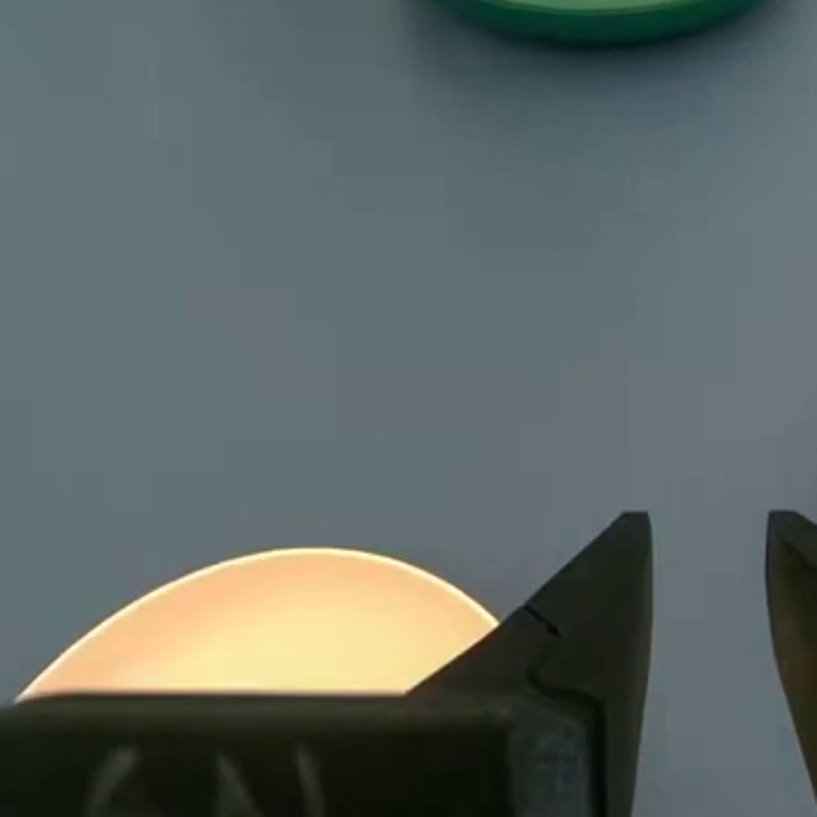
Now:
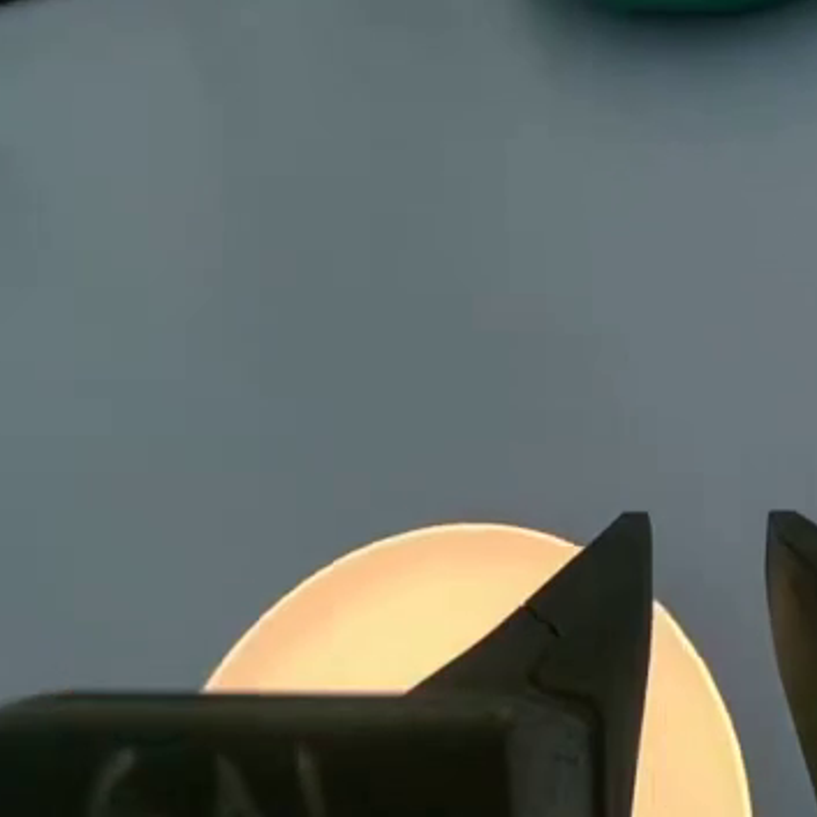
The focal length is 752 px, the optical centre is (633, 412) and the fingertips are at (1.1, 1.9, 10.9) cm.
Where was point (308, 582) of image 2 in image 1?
[141, 598]
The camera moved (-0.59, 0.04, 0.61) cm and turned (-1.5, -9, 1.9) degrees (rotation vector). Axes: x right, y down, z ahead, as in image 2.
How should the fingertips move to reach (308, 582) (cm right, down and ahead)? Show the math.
Same point in image 1: (141, 598)
Lens distortion: small
With the camera's turn undone = (141, 598) rotated by (1.5, 9, -1.9) degrees = (303, 576)
Parallax in y = 576 - 582 = -6 px, too small to triangulate
Depth: about 25.4 cm
Right of the camera = (x - centre x) * depth / focal length = (308 - 633) * 25.4 / 752 = -11.0 cm
Down from the camera = (y - centre y) * depth / focal length = (582 - 412) * 25.4 / 752 = 5.7 cm
From the fingertips = (right, down, depth) - fingertips = (-11.0, 5.7, 25.4) - (1.1, 1.9, 10.9) = (-12.1, 3.8, 14.5) cm
Between the fingers? no
